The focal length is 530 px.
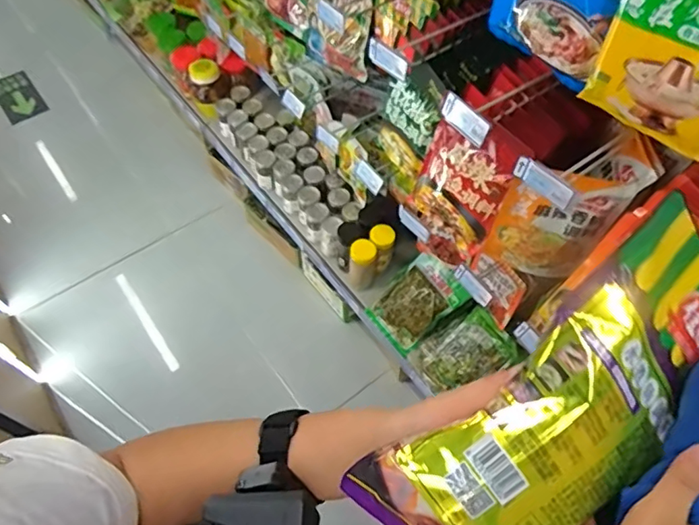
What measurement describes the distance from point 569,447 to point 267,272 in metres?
1.55

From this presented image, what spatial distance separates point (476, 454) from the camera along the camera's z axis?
300mm

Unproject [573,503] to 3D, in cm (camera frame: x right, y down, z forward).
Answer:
(13.8, 14.9, 32.3)

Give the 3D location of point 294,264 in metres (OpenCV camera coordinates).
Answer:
(-0.180, 0.008, 1.757)

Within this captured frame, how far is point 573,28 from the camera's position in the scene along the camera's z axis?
0.71 m

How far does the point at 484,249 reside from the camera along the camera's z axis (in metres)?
1.02

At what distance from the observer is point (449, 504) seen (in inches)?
11.74

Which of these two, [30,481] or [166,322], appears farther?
[166,322]

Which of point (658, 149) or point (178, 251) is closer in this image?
point (658, 149)

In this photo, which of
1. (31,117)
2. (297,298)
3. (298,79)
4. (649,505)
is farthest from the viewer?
(31,117)

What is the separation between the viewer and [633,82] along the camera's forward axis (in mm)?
646

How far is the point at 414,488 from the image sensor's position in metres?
0.29

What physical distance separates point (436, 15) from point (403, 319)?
0.74 m

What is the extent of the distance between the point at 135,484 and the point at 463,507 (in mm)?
223

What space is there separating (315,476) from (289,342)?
142.8 centimetres

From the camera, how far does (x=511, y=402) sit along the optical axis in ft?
1.00

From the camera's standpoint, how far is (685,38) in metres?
0.58

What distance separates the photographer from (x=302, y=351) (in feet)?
5.74

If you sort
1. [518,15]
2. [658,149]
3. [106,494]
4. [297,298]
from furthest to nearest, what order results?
[297,298] → [658,149] → [518,15] → [106,494]

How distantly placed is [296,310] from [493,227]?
0.94 m

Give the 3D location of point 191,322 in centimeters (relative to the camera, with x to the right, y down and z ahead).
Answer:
(-53.7, 20.5, 181.2)

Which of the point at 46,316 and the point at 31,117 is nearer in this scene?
the point at 46,316

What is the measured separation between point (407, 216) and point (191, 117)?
4.063ft
